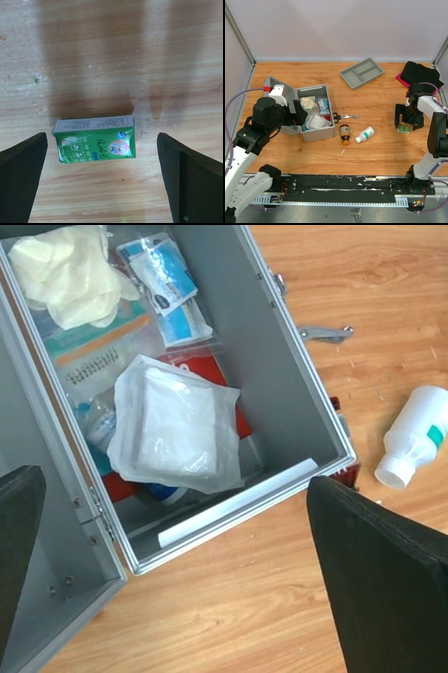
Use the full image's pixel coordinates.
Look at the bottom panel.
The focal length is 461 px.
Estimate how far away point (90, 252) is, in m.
0.324
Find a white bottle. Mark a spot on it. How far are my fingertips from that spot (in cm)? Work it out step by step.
Where the fingertips would meet: at (172, 479), depth ≈ 14.9 cm
White bottle: at (417, 435), depth ≈ 40.5 cm
Ahead = object depth - fingertip depth = 40.5 - 14.9 = 25.6 cm
Right of the fingertips ≈ 21.6 cm
Down from the fingertips ≈ -0.7 cm
Distance = sqrt(ahead^2 + right^2 + down^2) = sqrt(25.6^2 + 21.6^2 + (-0.7)^2) = 33.5 cm
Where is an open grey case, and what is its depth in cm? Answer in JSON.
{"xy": [258, 344], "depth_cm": 33.8}
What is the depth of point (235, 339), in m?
0.362
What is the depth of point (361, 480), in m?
0.428
